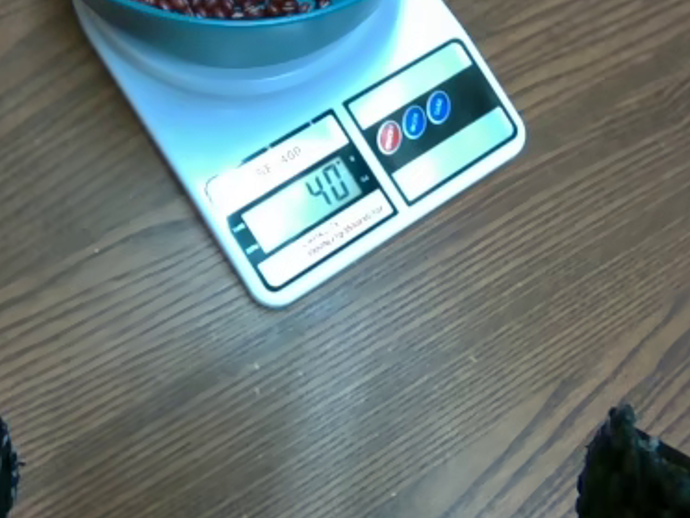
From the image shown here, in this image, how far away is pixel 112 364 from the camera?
253mm

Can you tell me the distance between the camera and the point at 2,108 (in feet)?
0.88

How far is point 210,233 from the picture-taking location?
10.73 inches

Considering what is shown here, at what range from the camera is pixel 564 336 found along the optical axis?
0.29 m

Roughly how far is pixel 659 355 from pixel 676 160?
0.10m

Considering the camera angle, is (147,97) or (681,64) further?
(681,64)

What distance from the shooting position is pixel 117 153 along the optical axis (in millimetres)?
272

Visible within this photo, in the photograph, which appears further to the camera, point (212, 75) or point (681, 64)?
point (681, 64)

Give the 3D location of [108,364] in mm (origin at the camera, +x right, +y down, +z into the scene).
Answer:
(-101, 45, 253)

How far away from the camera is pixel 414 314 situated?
0.28 metres

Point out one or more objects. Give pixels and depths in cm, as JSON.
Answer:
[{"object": "display", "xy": [312, 195], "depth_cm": 26.3}]

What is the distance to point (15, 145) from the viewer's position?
26.5cm

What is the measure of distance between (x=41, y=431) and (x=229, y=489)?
0.08 meters

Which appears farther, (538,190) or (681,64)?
(681,64)

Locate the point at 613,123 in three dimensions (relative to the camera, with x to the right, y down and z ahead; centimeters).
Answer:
(13.8, -7.0, 31.6)

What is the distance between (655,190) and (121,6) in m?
0.27

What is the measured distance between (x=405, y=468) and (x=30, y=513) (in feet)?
0.51

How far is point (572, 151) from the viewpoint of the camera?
1.013 ft
